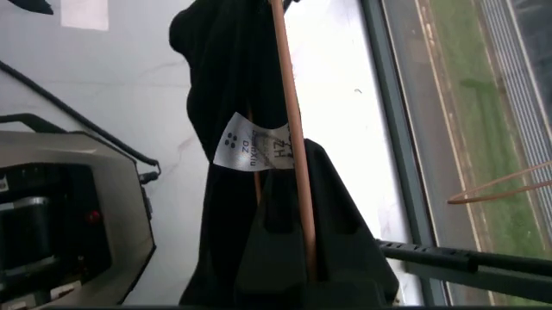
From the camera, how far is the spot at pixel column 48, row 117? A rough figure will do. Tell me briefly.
902 mm, roughly.
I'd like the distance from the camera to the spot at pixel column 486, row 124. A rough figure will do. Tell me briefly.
1079 mm from the camera.
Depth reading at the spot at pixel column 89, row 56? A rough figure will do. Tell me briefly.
It's roughly 978 mm from the lens.
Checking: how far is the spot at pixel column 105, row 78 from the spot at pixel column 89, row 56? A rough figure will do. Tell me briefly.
I'd say 96 mm.
